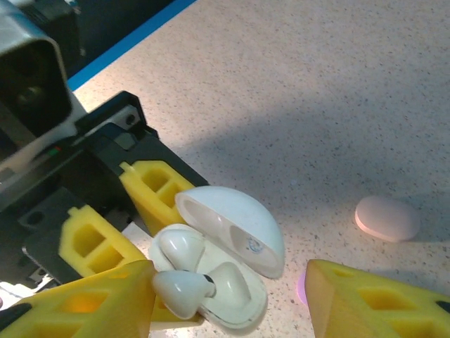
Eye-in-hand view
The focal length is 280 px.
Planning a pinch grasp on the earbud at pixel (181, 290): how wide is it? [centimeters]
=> 1.5 centimeters.
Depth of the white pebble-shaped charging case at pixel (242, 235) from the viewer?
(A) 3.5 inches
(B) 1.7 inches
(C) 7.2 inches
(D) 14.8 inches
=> A
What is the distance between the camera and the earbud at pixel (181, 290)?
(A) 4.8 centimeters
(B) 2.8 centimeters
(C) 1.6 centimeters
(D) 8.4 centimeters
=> D
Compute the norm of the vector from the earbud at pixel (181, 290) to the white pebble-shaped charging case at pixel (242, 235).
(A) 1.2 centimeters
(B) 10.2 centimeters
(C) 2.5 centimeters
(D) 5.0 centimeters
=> C
